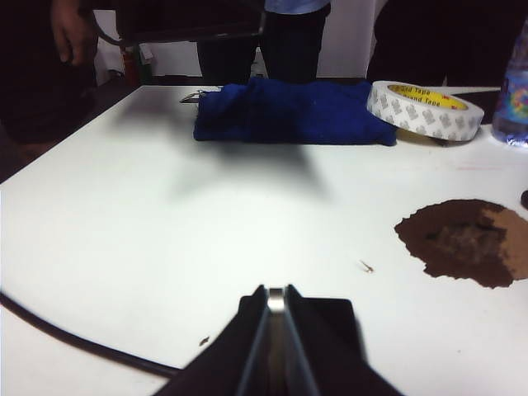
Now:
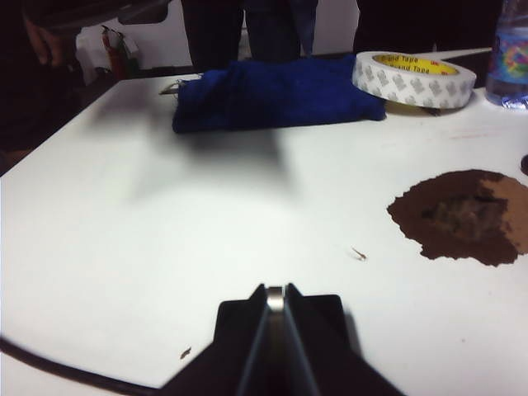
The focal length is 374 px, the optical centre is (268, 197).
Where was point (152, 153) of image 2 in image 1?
[173, 157]
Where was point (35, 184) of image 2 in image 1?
[61, 175]
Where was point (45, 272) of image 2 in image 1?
[72, 257]
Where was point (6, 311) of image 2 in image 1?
[33, 290]
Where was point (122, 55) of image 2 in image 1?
[136, 60]
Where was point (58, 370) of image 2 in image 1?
[86, 346]
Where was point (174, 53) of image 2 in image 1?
[187, 63]
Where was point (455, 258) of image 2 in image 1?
[456, 278]
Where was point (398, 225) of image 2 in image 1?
[404, 244]
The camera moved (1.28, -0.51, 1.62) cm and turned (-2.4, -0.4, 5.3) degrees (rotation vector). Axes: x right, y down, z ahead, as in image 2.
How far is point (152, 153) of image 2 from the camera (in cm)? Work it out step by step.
Match in image 1: (173, 157)
Lens distortion: small
Corrected for the turn = (173, 157) rotated by (2.4, 0.4, -5.3) degrees = (171, 150)
Disparity in x = 171 - 152 = 19 px
Pixels from centre = 171 - 268 = -97 px
Depth = (focal length * move right - pixels from centre * move ahead) / disparity = (374 * 1.28 - (-97) * 1.62) / 19 = (478.72 - (-157.14)) / 19 = 635.86 / 19 = 33.5 cm
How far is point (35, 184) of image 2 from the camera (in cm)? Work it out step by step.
Match in image 1: (61, 175)
Lens distortion: small
Corrected for the turn = (61, 175) rotated by (2.4, 0.4, -5.3) degrees = (62, 178)
Disparity in x = 62 - 35 = 27 px
Pixels from centre = 62 - 268 = -206 px
Depth = (focal length * move right - pixels from centre * move ahead) / disparity = (374 * 1.28 - (-206) * 1.62) / 27 = (478.72 - (-333.72)) / 27 = 812.44 / 27 = 30.1 cm
